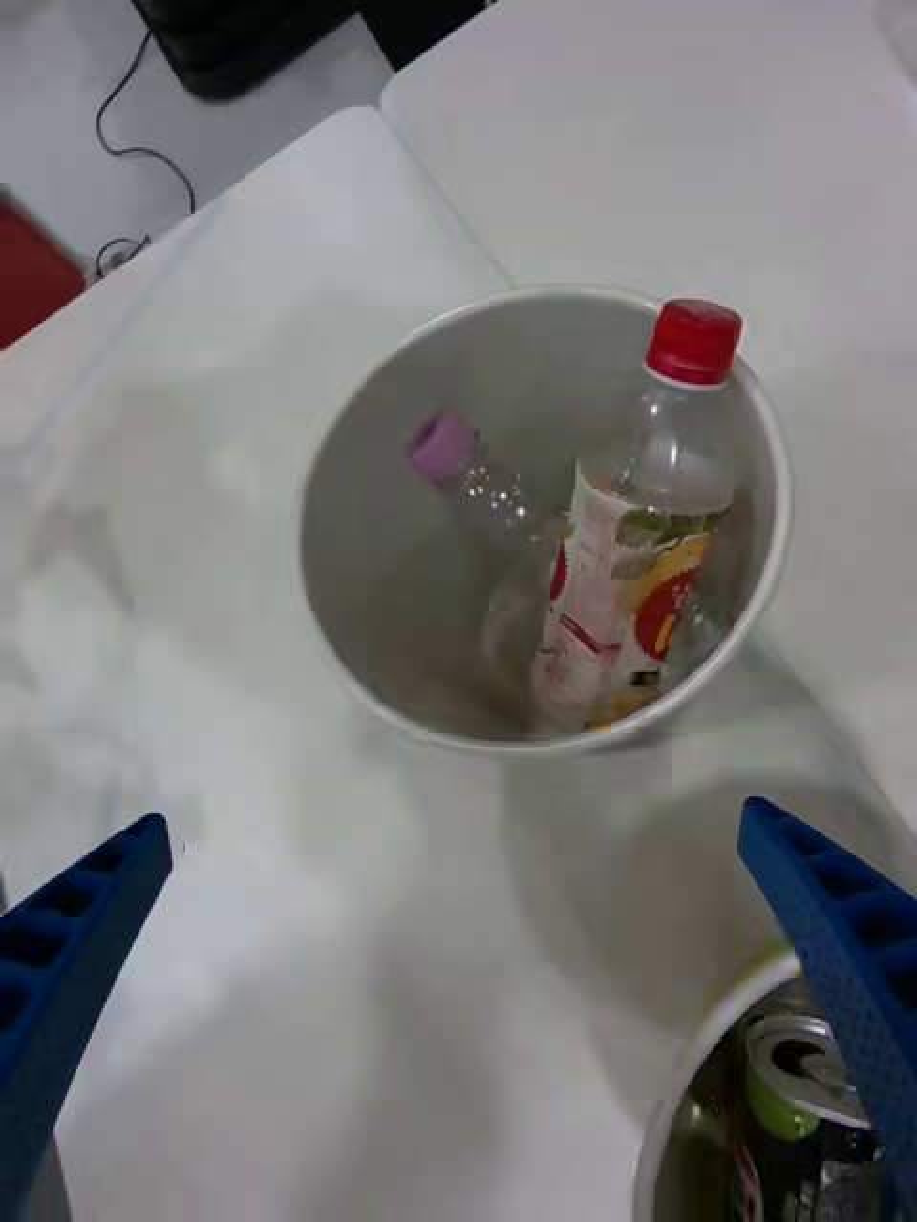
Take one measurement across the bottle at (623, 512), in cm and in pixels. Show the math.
Actual size ≈ 5.9 cm
Edge pixels: (571, 501), (710, 532)
Size in pixels = √((710 − 571)² + (532 − 501)²) = 142 px
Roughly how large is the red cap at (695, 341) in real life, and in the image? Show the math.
Actual size ≈ 3.0 cm
Edge pixels: (655, 330), (734, 353)
Size in pixels = √((734 − 655)² + (353 − 330)²) = 82 px
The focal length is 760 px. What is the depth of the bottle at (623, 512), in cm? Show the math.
Distance from the camera = focal length × actual size / size in pixels = 760 × 5.9 / 142 = 31.6 cm
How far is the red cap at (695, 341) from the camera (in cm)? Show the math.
Distance from the camera = focal length × actual size / size in pixels = 760 × 3.0 / 82 = 27.8 cm
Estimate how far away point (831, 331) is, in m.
0.519
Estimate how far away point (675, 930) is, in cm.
44.8
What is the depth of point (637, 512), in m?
0.300
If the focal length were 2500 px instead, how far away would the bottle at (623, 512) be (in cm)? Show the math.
Distance from the camera = focal length × actual size / size in pixels = 2500 × 5.9 / 142 = 103.9 cm
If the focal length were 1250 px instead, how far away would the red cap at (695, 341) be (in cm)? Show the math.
Distance from the camera = focal length × actual size / size in pixels = 1250 × 3.0 / 82 = 45.7 cm
